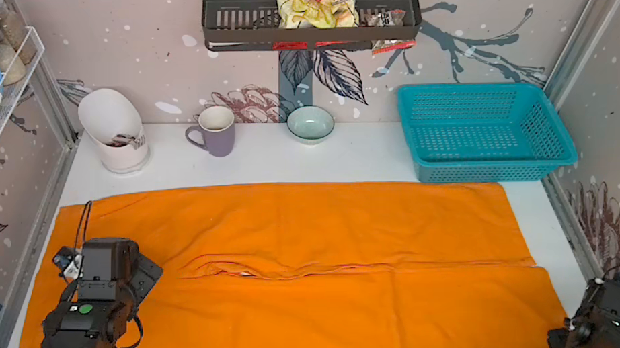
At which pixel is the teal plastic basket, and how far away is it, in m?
(474, 132), 1.235 m
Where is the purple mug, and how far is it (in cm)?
(216, 123), 117.0 cm
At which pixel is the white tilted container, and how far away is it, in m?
(112, 121), 1.099 m
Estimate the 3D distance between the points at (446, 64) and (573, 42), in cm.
26.2
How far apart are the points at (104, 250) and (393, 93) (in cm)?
81.9
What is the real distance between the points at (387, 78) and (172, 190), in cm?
58.1
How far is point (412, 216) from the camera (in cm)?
107.4
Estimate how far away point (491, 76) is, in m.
1.196
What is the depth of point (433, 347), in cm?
88.4
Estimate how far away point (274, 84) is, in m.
1.200
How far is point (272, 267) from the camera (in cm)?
98.3
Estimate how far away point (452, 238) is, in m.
1.036
